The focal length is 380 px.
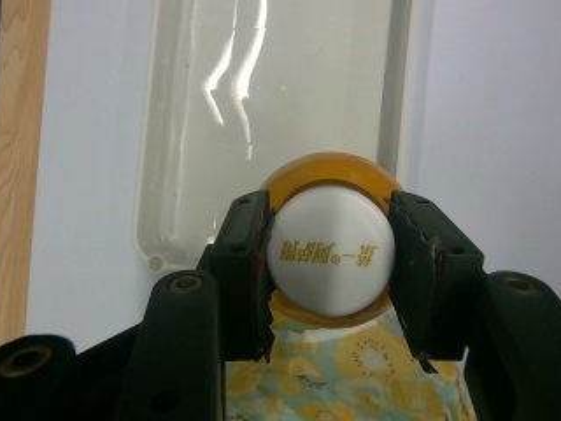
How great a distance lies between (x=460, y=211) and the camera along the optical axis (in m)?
0.30

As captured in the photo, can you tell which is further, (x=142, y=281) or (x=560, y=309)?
(x=142, y=281)

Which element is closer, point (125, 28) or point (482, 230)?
point (482, 230)

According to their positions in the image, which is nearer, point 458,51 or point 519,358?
point 519,358

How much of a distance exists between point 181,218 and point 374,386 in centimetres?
20.8

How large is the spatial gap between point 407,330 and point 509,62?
0.954 feet

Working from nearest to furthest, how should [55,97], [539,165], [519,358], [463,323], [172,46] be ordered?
1. [519,358]
2. [463,323]
3. [539,165]
4. [172,46]
5. [55,97]

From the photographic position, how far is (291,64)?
12.64 inches

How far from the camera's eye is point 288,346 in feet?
0.77

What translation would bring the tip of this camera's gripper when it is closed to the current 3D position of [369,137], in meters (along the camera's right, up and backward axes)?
(0.059, 0.062, -0.199)

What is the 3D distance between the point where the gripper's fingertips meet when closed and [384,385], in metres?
0.20

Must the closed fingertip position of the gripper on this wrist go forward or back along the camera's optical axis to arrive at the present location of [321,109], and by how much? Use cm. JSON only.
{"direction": "forward", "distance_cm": 20.6}

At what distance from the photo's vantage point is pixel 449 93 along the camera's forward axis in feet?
0.98

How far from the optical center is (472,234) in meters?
0.30

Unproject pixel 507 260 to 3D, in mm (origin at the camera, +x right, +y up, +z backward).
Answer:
(179, -39, -291)

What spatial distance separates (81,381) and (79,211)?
0.34m

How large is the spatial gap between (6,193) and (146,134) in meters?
0.20

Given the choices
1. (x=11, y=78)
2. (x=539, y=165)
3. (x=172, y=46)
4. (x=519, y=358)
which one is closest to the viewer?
(x=519, y=358)

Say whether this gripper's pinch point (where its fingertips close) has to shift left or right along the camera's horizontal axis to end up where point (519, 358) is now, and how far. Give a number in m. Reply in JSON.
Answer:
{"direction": "right", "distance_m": 0.021}

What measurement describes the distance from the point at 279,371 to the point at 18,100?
14.98 inches

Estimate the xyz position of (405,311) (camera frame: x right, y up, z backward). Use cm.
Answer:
(2.9, -2.4, -8.7)

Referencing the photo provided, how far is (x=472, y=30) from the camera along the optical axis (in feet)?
0.97

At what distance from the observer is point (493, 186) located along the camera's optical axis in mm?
293

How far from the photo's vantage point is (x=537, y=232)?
28.7 cm

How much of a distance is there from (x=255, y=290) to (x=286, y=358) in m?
0.18

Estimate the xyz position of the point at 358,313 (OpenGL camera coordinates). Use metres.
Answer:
(0.020, -0.026, -0.096)

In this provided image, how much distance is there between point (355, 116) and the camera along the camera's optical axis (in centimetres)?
31.2
